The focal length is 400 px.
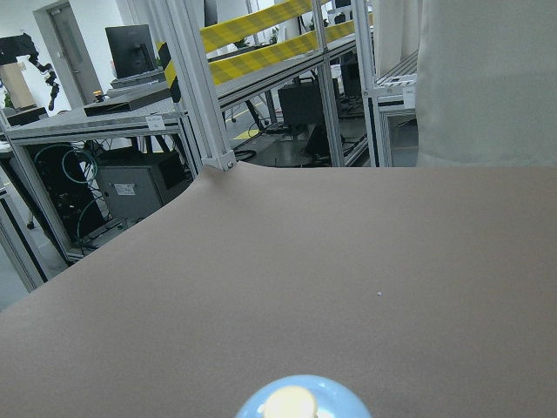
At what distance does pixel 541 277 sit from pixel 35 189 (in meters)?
2.285

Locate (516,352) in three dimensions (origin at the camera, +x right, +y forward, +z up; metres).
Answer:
(0.120, 0.203, -0.071)

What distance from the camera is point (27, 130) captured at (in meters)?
1.834

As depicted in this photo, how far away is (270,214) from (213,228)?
0.059 m

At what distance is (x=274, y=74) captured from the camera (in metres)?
1.783

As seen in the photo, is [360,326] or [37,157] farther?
[37,157]

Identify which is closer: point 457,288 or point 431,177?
point 457,288

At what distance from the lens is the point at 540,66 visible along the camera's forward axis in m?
0.834

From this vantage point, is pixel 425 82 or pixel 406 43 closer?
pixel 425 82

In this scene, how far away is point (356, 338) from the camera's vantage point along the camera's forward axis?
0.773ft

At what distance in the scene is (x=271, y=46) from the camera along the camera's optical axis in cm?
185.9

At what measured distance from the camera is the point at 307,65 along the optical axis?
2.040 metres

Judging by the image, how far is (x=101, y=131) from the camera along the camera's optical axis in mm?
1606

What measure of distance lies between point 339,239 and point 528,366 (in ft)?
0.552

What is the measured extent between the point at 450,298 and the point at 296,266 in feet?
0.376

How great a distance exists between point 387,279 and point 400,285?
1.1 cm

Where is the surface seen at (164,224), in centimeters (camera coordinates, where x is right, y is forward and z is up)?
(-12.4, 44.0, -1.5)

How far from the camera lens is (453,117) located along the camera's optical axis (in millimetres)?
939

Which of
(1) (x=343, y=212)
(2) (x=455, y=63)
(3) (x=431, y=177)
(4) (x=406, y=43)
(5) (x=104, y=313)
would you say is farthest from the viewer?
(4) (x=406, y=43)

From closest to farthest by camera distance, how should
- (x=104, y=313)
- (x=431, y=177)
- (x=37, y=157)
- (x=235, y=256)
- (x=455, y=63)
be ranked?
(x=104, y=313) < (x=235, y=256) < (x=431, y=177) < (x=455, y=63) < (x=37, y=157)

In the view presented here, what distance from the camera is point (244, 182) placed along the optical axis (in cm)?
49.9

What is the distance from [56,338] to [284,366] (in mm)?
179

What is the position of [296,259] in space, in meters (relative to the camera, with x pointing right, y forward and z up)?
(0.014, 0.325, -0.040)
